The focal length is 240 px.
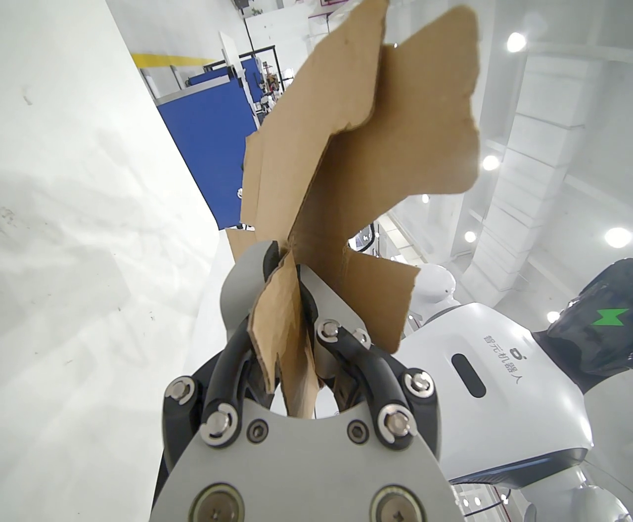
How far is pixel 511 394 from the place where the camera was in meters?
0.32

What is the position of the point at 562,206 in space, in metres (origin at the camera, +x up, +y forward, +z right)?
(0.742, 2.655, 3.092)

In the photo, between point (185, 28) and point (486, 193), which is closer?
point (185, 28)

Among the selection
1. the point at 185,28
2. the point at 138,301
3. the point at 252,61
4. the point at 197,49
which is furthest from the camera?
the point at 197,49

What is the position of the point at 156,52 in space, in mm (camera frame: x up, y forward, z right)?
(1863, 1898, -1324)

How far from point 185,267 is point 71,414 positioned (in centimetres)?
28.3

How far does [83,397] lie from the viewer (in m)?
0.21

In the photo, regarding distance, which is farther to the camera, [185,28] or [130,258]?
[185,28]

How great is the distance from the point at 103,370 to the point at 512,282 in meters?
4.68

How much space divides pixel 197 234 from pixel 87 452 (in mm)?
413

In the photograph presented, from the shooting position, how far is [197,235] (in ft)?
1.72

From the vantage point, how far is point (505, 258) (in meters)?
3.40

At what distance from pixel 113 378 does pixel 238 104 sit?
1042 mm

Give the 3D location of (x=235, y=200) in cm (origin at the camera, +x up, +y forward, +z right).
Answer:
(33.9, 119.8, -37.2)

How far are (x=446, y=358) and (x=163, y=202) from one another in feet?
1.85

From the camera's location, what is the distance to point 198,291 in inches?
18.30

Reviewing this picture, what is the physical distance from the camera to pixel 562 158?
239.5cm

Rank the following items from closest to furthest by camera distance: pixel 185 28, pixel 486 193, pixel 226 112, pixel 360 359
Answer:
1. pixel 360 359
2. pixel 226 112
3. pixel 185 28
4. pixel 486 193

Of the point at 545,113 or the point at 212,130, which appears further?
the point at 545,113

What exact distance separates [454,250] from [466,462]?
484.9cm

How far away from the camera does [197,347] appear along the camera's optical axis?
0.42 meters

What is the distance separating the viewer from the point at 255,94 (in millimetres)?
2369

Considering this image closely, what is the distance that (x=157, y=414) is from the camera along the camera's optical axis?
0.944 ft
